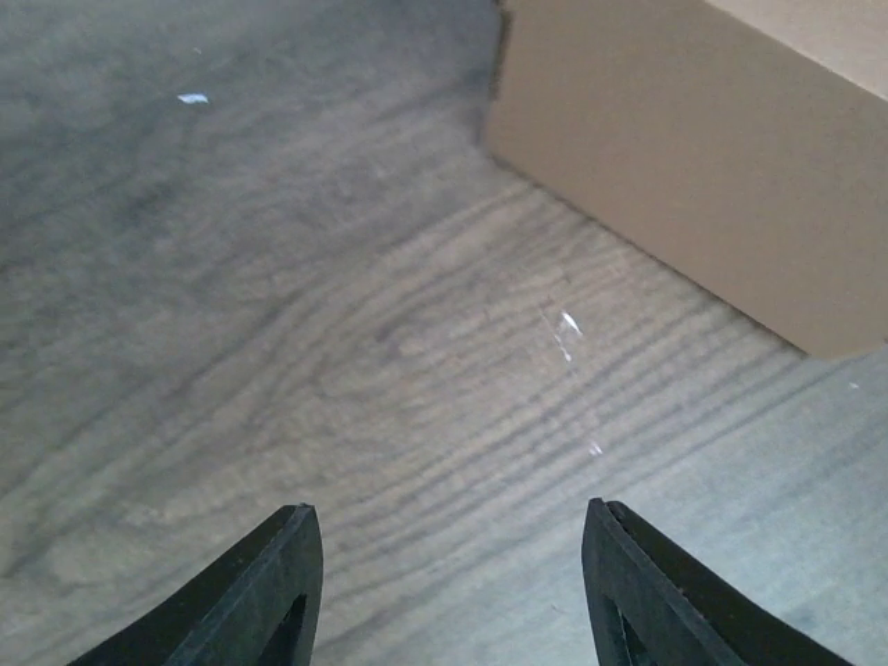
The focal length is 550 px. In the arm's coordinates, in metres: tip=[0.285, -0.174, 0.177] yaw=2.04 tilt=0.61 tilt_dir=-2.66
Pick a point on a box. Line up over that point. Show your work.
Box: pixel (716, 128)
Going straight down, the gripper lands at: (455, 470)
Offset right in the image ≈ 0.092 m
Offset up in the image ≈ 0.122 m
Image right, in the arm's axes = (cos(yaw), sin(yaw)) = (cos(2.04), sin(2.04)) = (-0.452, 0.892)
Image up, in the arm's axes = (-sin(yaw), cos(yaw)) = (-0.892, -0.452)
Move = offset right × image right + offset up × image up = 0.092 × (-0.452, 0.892) + 0.122 × (-0.892, -0.452) = (-0.150, 0.027) m
New position = tip + move = (0.285, -0.174) + (-0.150, 0.027) = (0.135, -0.147) m
Distance to move = √((-0.150)² + 0.027²) = 0.152 m
Lined up before moving (within 0.02 m)? 0.152 ≥ 0.02, so no
